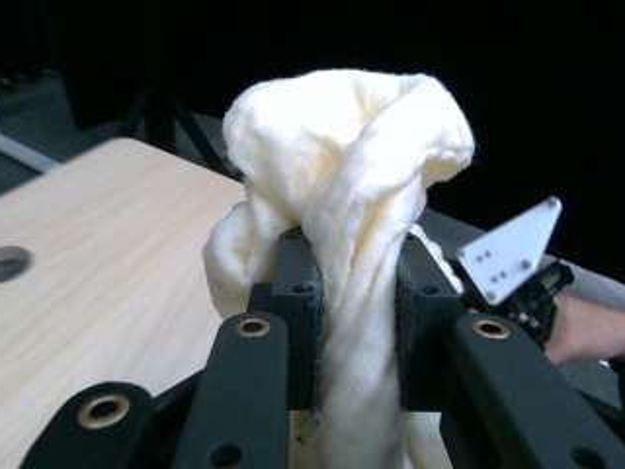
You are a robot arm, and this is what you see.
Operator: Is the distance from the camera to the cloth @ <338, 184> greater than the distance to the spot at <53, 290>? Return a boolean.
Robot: False
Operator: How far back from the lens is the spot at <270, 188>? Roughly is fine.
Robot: 11 centimetres
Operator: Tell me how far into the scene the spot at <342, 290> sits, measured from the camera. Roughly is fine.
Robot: 9 centimetres
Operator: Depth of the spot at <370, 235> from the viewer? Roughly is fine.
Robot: 9 centimetres
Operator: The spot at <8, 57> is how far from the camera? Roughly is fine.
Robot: 183 centimetres
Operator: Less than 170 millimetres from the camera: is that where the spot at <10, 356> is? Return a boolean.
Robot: False
